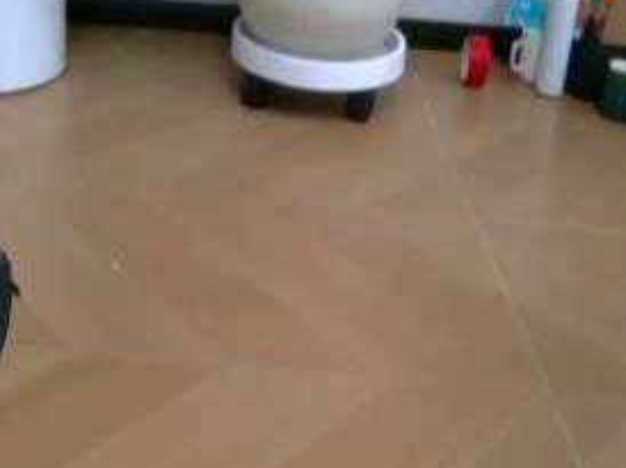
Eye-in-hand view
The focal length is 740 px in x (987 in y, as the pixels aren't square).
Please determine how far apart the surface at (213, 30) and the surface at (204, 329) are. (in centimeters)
119.3 centimeters

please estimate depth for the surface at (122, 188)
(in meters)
1.295 meters

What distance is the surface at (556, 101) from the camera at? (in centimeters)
185.7 centimeters

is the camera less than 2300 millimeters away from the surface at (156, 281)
yes

